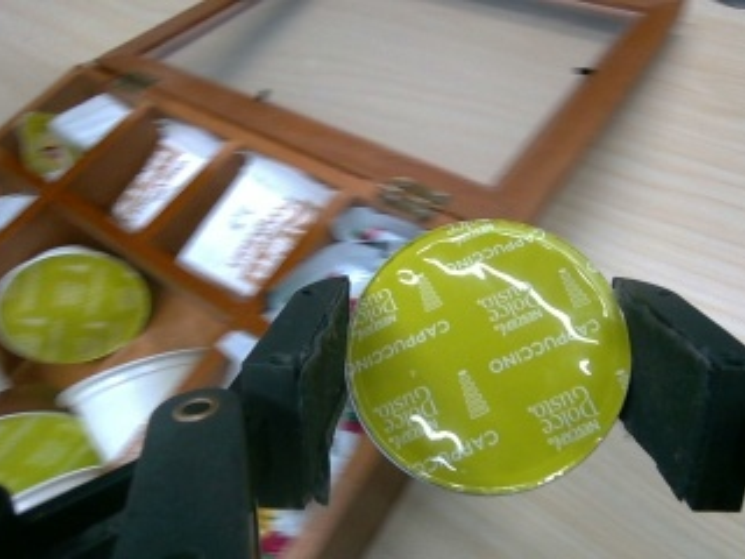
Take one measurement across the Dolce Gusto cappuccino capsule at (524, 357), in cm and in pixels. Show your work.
Physical size ~ 4.9 cm
Edges: (348, 357), (629, 357)
Size in the image = 629 - 348 = 281 px
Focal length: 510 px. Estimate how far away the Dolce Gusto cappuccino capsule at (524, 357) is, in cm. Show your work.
Depth = focal length * physical size / size in the image = 510 * 4.9 / 281 = 8.9 cm
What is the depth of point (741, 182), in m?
0.224
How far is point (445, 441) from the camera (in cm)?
8.4
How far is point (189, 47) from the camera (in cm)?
34.5
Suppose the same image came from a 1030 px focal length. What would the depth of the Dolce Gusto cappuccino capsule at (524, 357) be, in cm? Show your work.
Depth = focal length * physical size / size in the image = 1030 * 4.9 / 281 = 18.0 cm
